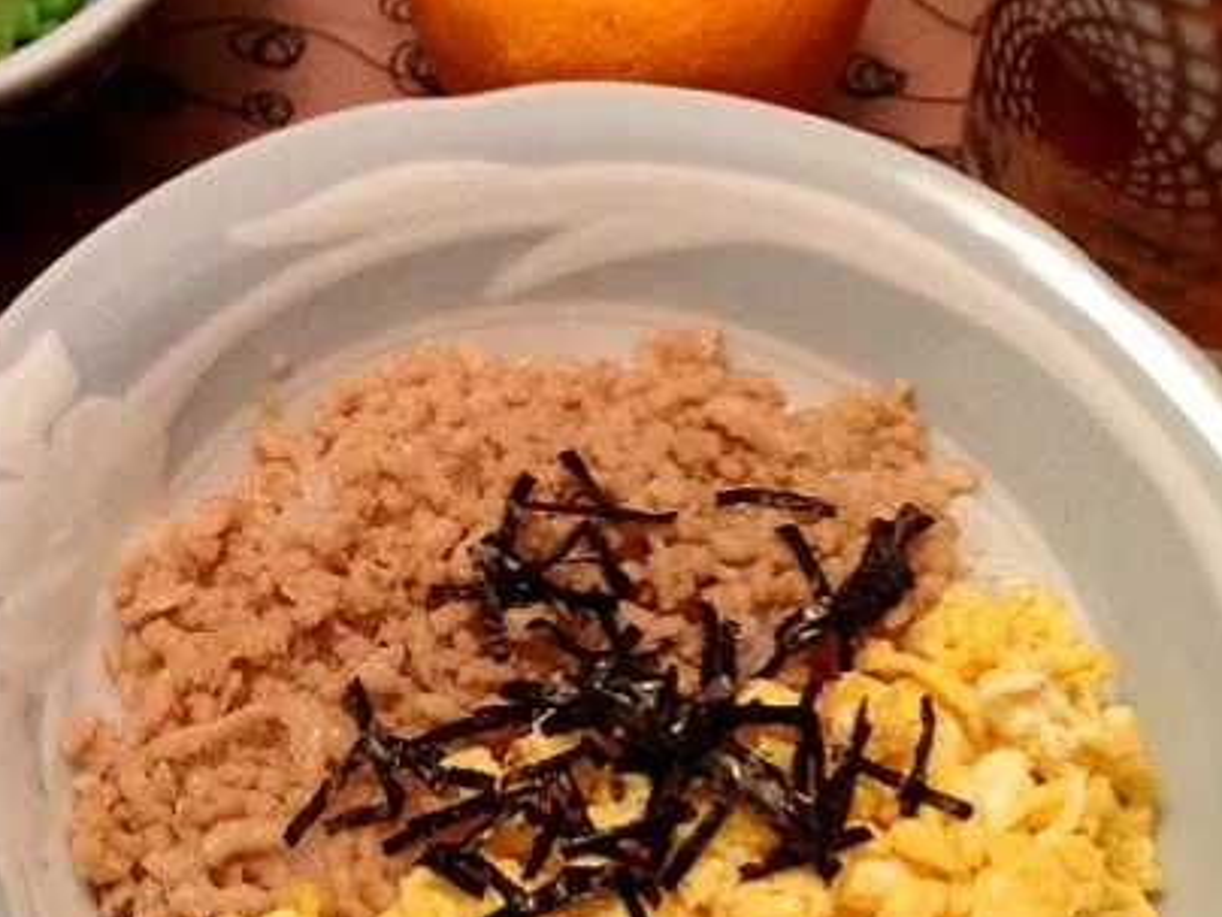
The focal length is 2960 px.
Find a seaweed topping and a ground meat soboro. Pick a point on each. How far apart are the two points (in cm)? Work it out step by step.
Seaweed topping: pixel (624, 727), depth ≈ 35.8 cm
Ground meat soboro: pixel (373, 618), depth ≈ 37.8 cm
Difference across the image ≈ 3.2 cm
Depth difference = 37.8 - 35.8 = 2.0 cm
Straight-line distance = √(difference across the image² + depth difference²) = √(3.2² + 2.0²) = 3.8 cm
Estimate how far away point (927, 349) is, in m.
0.39
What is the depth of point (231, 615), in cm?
37.7
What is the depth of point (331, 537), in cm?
37.8
